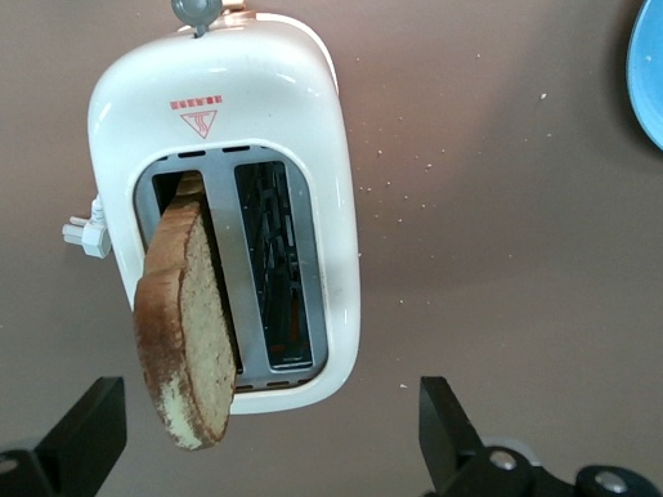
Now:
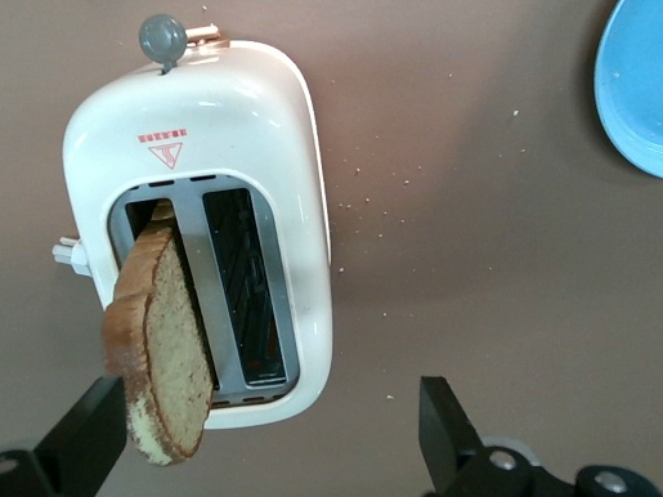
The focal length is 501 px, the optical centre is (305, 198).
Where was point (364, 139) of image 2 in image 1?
[388, 120]
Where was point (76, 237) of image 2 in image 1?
[87, 217]
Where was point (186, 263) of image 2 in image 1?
[213, 240]
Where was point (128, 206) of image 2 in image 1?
[154, 178]
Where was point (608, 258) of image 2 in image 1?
[629, 247]
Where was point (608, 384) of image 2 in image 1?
[623, 375]
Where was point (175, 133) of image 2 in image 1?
[210, 99]
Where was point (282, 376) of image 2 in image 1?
[308, 360]
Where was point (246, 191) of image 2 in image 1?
[280, 164]
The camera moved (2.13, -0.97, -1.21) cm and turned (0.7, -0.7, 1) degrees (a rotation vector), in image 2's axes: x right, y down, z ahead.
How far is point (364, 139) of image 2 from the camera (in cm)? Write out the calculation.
Same point in image 1: (388, 120)
Lens distortion: small
With the camera's turn undone = (388, 120) rotated by (-0.7, 0.7, -1) degrees = (393, 125)
Parallax in x = 393 − 364 = 29 px
Pixels from centre = 393 − 305 = 88 px
Depth = (focal length × move right − pixels from centre × move ahead) ÷ parallax = (501 × 2.13 − 88 × (-1.21)) ÷ 29 = (1067.13 − (-106.48)) ÷ 29 = 1173.61 ÷ 29 = 40.5 cm
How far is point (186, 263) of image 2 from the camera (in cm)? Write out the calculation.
Same point in image 1: (213, 240)
Lens distortion: small
With the camera's turn undone = (213, 240) rotated by (-0.7, 0.7, -1) degrees = (220, 248)
Parallax in x = 220 − 186 = 34 px
Pixels from centre = 220 − 305 = -85 px
Depth = (focal length × move right − pixels from centre × move ahead) ÷ parallax = (501 × 2.13 − (-85) × (-1.21)) ÷ 34 = (1067.13 − 102.85) ÷ 34 = 964.28 ÷ 34 = 28.4 cm
